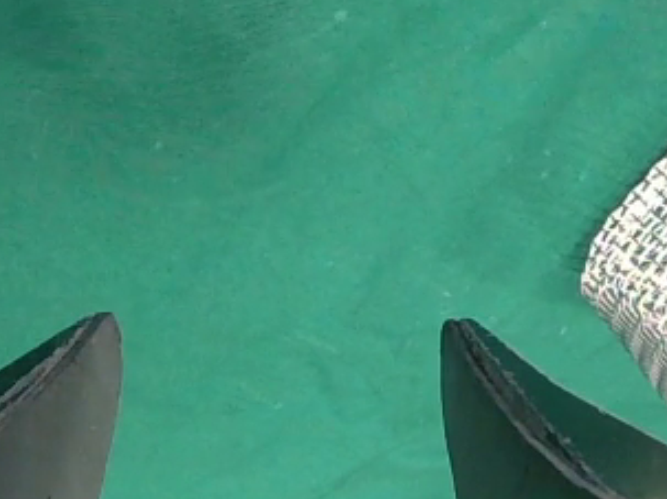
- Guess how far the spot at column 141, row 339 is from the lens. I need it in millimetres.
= 243
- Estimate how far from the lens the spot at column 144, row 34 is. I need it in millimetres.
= 180
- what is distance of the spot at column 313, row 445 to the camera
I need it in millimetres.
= 317
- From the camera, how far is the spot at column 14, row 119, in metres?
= 0.182
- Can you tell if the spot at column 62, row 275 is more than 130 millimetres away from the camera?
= yes
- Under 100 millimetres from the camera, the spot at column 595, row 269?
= no
